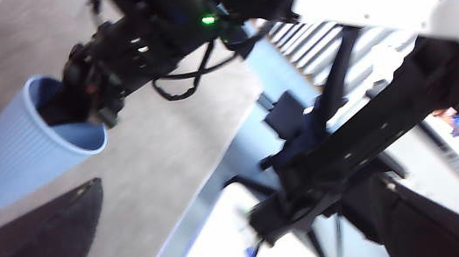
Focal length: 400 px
Operator: Which way must you shift to be aligned with the held cup at (24, 152): left or right? Format: JSON
Robot: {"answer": "left"}
Operator: The held cup at (24, 152): still ahead of the fingertips after they advance 0.4 m in the direction they face? Format: JSON
Robot: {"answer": false}
